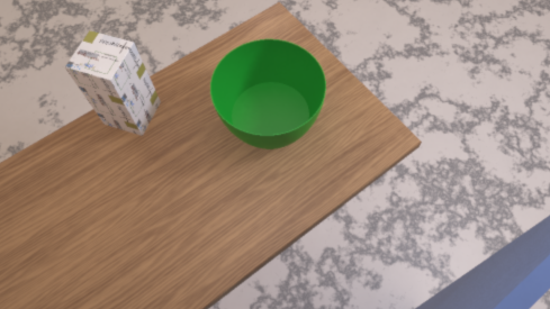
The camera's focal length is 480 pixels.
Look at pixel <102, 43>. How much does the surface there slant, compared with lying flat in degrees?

0°

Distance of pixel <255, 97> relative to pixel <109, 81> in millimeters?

327 millimetres

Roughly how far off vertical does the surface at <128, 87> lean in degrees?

0°

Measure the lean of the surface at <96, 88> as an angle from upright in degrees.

0°

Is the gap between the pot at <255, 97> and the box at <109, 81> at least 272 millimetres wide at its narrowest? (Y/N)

N

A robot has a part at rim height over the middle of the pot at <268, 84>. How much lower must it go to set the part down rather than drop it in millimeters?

115 millimetres

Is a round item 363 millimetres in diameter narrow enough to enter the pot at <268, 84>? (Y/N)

N

